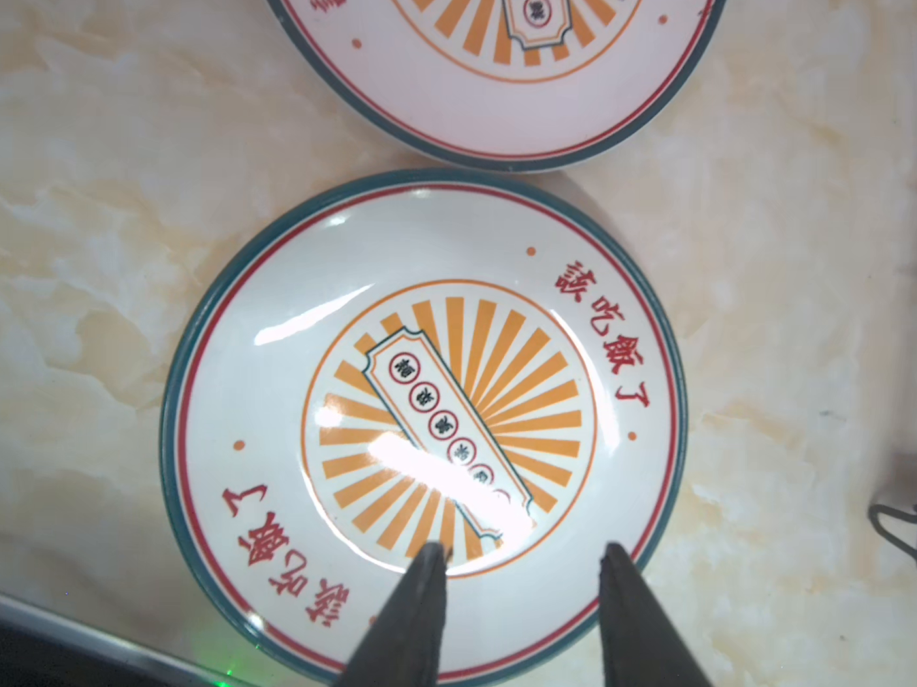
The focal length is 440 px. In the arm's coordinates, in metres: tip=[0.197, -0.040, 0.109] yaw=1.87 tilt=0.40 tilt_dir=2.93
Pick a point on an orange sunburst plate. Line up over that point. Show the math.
Orange sunburst plate: at (425, 429)
Going straight down, the gripper lands at: (473, 412)
Gap right in the image ≈ -0.021 m
Gap up in the image ≈ -0.006 m
Image right, in the arm's axes = (cos(yaw), sin(yaw)) = (cos(1.87), sin(1.87)) = (-0.295, 0.956)
Image up, in the arm's axes = (-sin(yaw), cos(yaw)) = (-0.956, -0.295)
Move = gap right · image right + gap up · image up = -0.021 · (-0.295, 0.956) + (-0.006) · (-0.956, -0.295) = (0.012, -0.018) m
Goal = tip + move = (0.197, -0.040) + (0.012, -0.018) = (0.209, -0.058) m
Length of the move = √(0.012² + (-0.018)²) = 0.022 m
Already lined up (within 0.02 m)? 0.022 ≥ 0.02, so no
